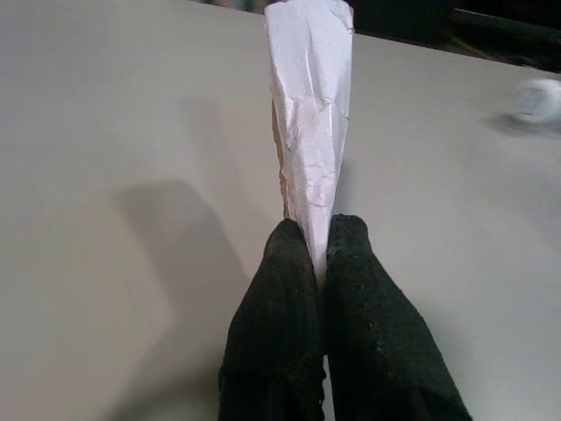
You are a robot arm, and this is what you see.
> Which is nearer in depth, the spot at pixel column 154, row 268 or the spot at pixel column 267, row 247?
The spot at pixel column 267, row 247
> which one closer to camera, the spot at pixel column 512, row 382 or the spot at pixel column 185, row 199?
The spot at pixel column 512, row 382
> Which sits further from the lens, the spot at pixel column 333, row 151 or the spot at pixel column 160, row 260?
The spot at pixel column 160, row 260
